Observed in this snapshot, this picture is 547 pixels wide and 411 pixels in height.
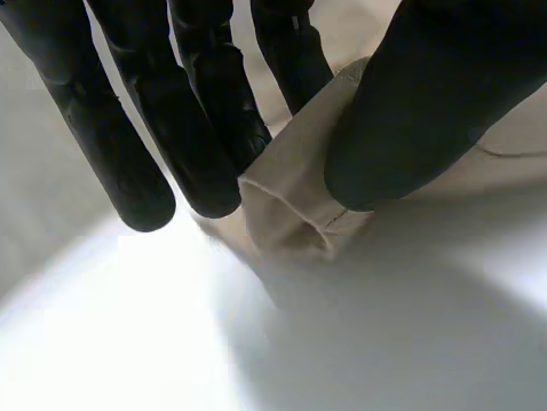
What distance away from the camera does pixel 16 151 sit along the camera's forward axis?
562mm

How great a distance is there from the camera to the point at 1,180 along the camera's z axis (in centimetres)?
56.5

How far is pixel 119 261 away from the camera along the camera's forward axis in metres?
0.463

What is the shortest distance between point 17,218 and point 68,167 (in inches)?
3.73

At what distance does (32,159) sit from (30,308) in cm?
18.8

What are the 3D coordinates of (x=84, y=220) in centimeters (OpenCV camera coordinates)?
(-25.8, 2.0, 60.6)

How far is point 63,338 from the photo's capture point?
0.398m

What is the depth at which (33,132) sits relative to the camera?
0.562 m

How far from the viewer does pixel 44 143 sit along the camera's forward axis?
56.8cm

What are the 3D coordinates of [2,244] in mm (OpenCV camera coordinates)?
(-360, 52, 585)

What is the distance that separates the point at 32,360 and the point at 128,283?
11.8cm

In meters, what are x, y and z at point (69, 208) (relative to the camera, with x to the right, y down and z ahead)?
(-0.275, 0.005, 0.597)

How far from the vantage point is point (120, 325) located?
13.59 inches

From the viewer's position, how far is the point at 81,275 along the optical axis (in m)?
0.512

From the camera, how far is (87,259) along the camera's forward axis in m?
0.556

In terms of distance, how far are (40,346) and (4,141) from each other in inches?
11.03
